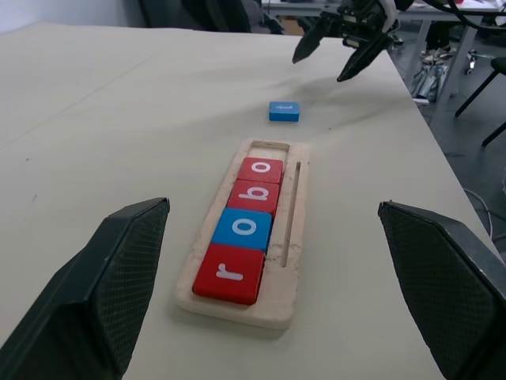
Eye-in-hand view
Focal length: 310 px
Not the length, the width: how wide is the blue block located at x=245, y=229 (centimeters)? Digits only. 2.9
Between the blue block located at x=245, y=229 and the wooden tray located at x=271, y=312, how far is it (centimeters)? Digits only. 4.9
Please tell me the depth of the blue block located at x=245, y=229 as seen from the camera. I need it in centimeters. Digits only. 17.2
